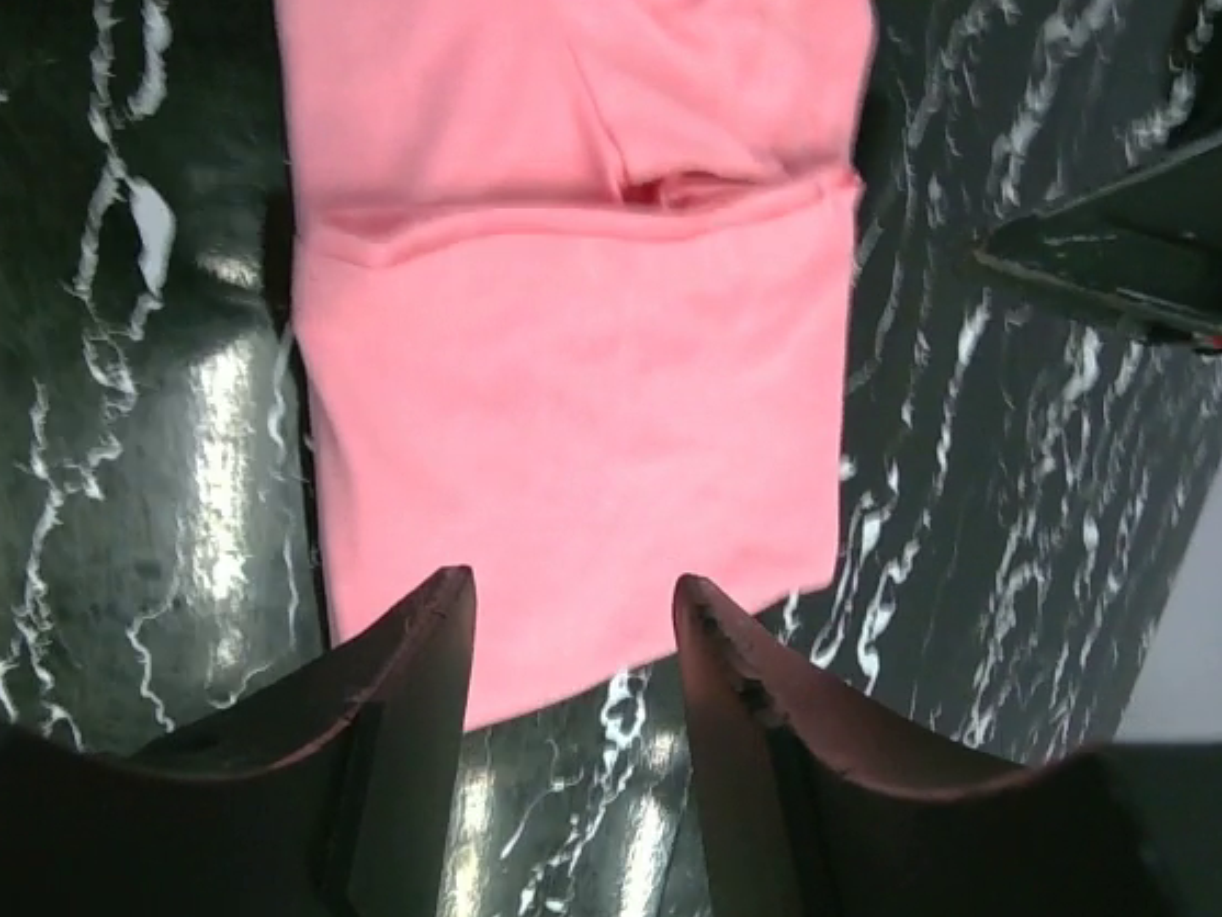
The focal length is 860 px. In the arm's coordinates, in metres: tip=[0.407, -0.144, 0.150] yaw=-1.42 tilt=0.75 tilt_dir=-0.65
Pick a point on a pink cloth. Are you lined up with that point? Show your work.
Pink cloth: pixel (578, 187)
Spot straight below the gripper: (326, 406)
Offset right in the picture ~ 0.086 m
Offset up in the picture ~ 0.061 m
Picture right, in the arm's axes = (cos(yaw), sin(yaw)) = (cos(-1.42), sin(-1.42)) = (0.150, -0.989)
Picture up, in the arm's axes = (-sin(yaw), cos(yaw)) = (0.989, 0.150)
Move = offset right * picture right + offset up * picture up = 0.086 * (0.150, -0.989) + 0.061 * (0.989, 0.150) = (0.073, -0.076) m
New position = tip + move = (0.407, -0.144) + (0.073, -0.076) = (0.480, -0.220) m
Distance to move = sqrt(0.073**2 + (-0.076)**2) = 0.105 m
Lined up (within 0.02 m)? 0.105 >= 0.02, so no
